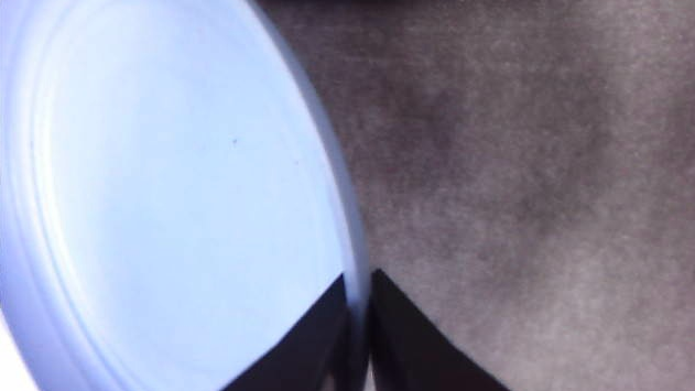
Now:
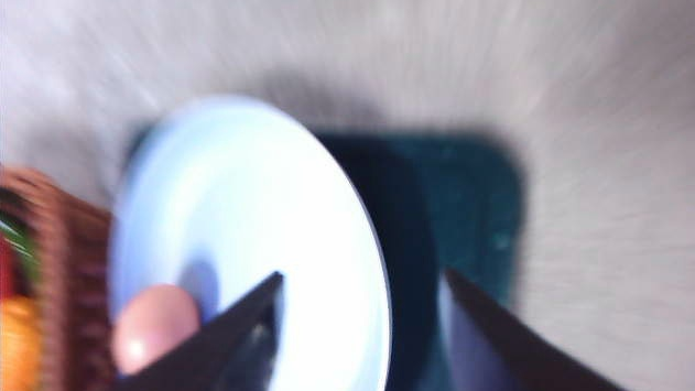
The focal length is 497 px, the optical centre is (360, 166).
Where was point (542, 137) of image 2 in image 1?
out of view
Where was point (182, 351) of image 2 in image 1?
on the gripper
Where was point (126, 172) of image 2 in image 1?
out of view
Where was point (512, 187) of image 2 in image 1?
out of view
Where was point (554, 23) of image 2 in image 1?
out of view
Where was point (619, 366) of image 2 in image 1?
out of view
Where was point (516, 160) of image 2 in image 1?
out of view
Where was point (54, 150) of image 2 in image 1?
out of view
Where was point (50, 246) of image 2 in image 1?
out of view
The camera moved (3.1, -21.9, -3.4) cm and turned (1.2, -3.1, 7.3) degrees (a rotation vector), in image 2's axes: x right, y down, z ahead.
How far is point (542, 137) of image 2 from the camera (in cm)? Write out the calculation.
Same point in image 1: out of view, so can't triangulate
Depth by eye ≈ 19.5 cm
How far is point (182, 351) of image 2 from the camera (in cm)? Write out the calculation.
Same point in image 1: it moves with the camera, so can't triangulate
Depth by eye ≈ 8.3 cm
